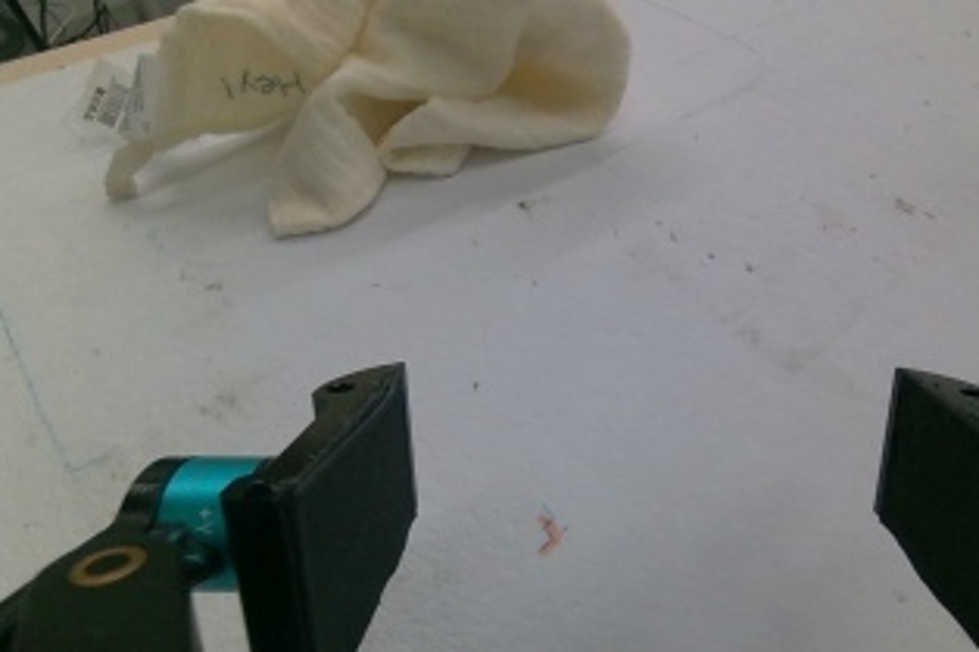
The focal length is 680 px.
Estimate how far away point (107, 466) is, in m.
0.190
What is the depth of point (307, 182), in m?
0.251
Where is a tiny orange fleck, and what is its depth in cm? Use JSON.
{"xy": [553, 535], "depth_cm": 17.6}
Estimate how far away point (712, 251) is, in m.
0.246
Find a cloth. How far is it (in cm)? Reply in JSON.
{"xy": [400, 95], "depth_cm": 25.2}
